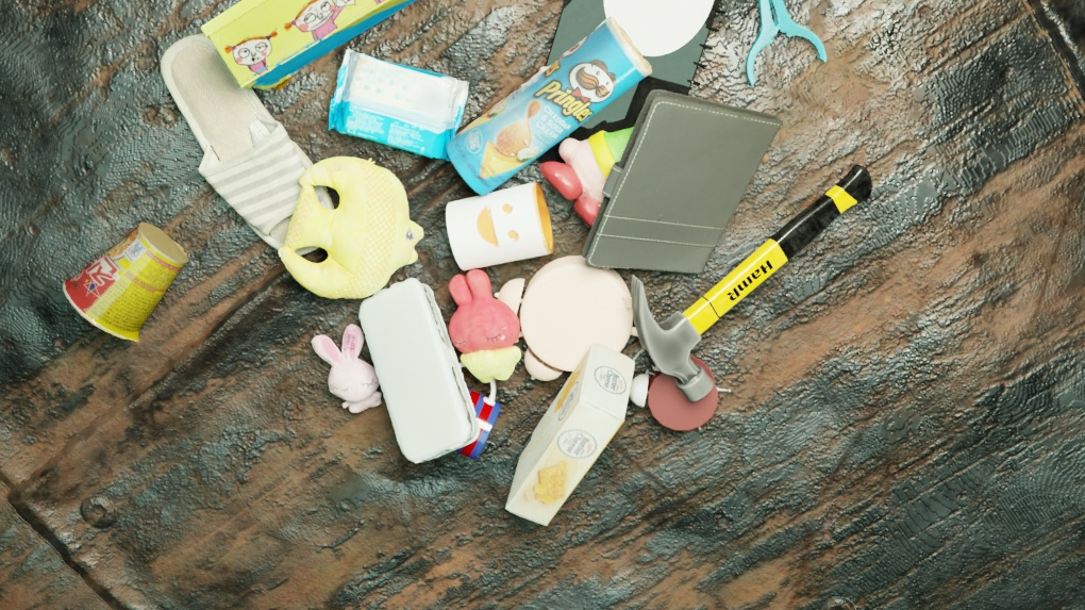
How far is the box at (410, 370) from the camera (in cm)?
113.6
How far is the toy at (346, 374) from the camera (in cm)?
118.5
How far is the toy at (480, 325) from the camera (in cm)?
112.2
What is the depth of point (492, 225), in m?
1.064
